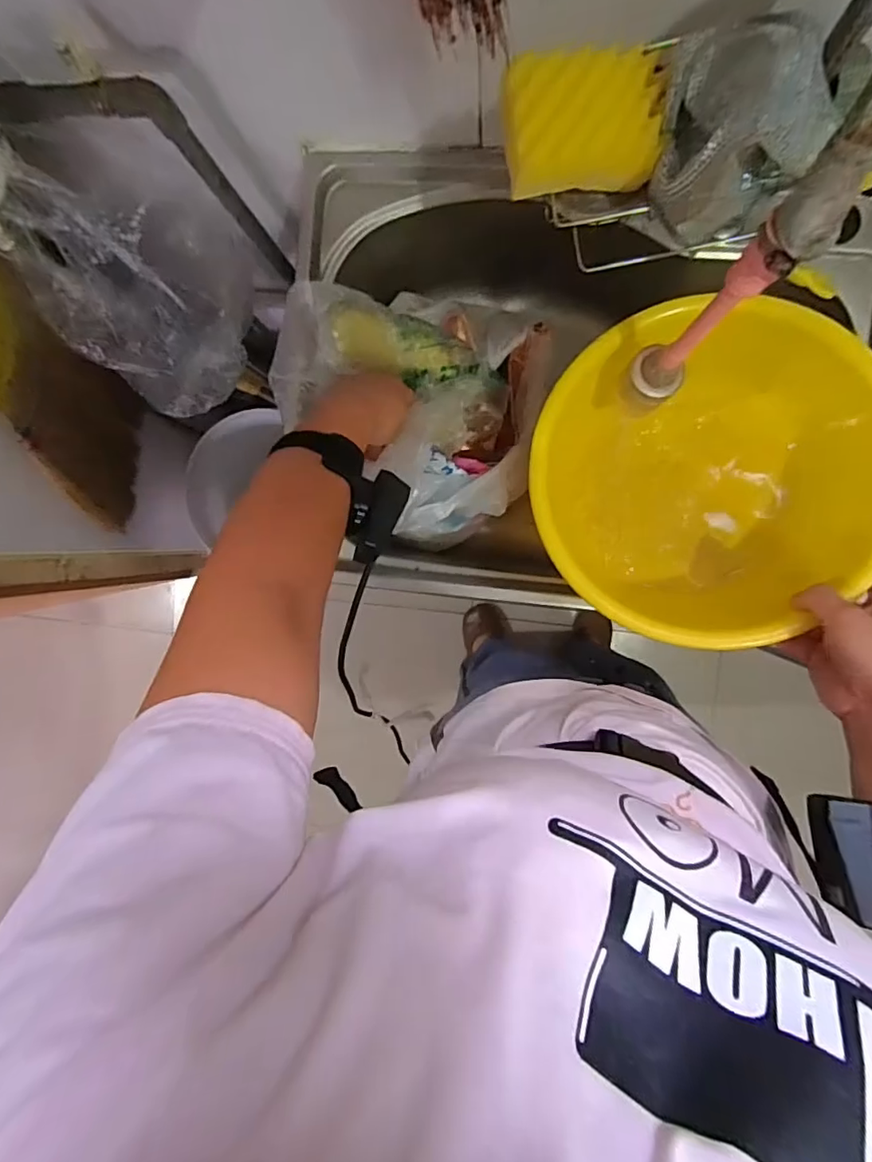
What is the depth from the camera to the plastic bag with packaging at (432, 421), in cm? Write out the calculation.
Edge pixels: (270, 388), (547, 388)
Actual span across the view ≈ 27.9 cm
Apparent span = 547 - 270 = 277 px
Focal length ≈ 540 px
Distance = focal length × actual span / apparent span = 540 × 27.9 / 277 = 54.4 cm
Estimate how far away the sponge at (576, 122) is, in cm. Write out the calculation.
Edge pixels: (502, 118), (662, 118)
Actual span across the view ≈ 10.3 cm
Apparent span = 662 - 502 = 160 px
Distance = focal length × actual span / apparent span = 540 × 10.3 / 160 = 34.8 cm
